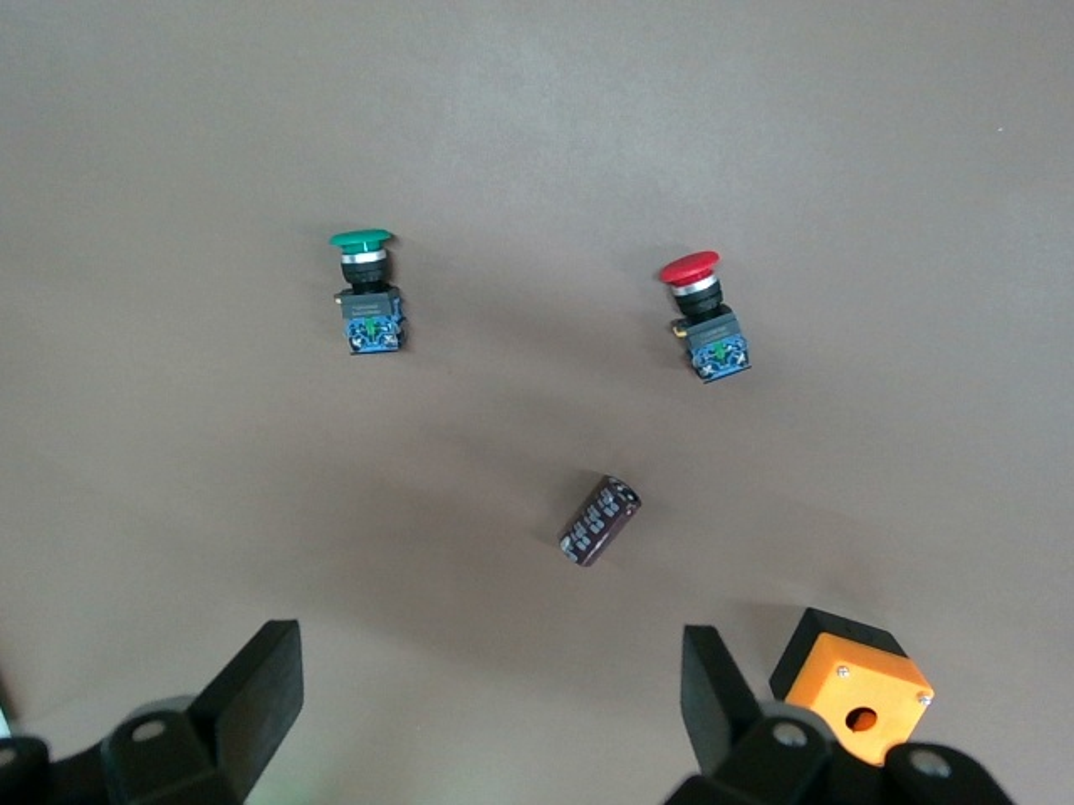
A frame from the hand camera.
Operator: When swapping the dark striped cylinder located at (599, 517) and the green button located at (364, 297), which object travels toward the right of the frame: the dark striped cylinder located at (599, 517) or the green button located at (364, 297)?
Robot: The green button
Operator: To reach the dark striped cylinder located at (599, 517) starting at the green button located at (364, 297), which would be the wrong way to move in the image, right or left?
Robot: Left
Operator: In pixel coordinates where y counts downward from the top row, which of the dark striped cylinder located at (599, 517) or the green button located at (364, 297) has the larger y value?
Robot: The dark striped cylinder
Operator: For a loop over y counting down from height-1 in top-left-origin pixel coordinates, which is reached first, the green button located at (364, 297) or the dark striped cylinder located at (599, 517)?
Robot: The dark striped cylinder
